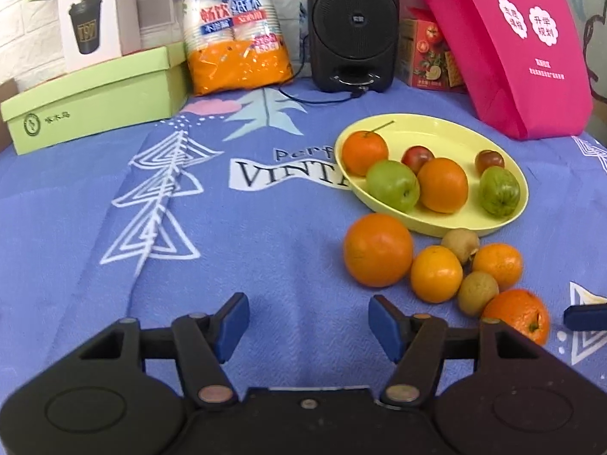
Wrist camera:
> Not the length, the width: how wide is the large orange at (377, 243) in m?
approximately 0.041 m
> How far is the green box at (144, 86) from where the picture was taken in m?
approximately 0.349 m
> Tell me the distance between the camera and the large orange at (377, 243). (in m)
approximately 0.178 m
